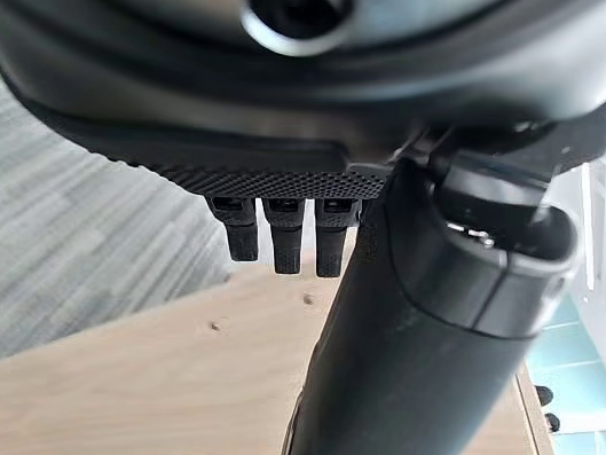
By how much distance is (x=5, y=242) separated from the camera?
733 mm

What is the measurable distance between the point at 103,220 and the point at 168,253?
21.0 cm

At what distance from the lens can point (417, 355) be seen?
5.6 centimetres

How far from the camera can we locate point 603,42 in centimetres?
4.2

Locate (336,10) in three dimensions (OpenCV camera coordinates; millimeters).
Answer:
(4, -25, 43)

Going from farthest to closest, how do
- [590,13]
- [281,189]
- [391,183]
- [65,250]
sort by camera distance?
[65,250]
[281,189]
[391,183]
[590,13]

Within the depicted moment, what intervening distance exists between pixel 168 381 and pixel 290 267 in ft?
0.699

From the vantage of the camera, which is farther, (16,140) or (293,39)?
(16,140)

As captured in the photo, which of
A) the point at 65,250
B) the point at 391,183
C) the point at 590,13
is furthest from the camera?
the point at 65,250

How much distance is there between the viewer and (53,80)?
0.173 feet

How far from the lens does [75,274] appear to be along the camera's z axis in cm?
82.7

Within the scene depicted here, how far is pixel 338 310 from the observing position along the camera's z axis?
0.068 metres

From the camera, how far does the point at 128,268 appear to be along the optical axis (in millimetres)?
957

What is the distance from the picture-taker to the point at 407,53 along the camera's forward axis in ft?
0.145

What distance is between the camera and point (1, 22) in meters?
0.047

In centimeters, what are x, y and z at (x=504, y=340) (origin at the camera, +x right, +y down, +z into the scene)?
(3.2, 1.8, 5.3)

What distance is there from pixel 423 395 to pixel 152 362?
0.324 metres

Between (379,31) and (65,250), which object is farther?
(65,250)

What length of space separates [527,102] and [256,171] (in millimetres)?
45

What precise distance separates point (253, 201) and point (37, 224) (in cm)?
86.6

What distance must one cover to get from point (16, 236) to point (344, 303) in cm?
91.8

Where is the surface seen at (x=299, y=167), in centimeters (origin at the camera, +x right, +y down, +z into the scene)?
(-0.1, -1.1, 6.4)
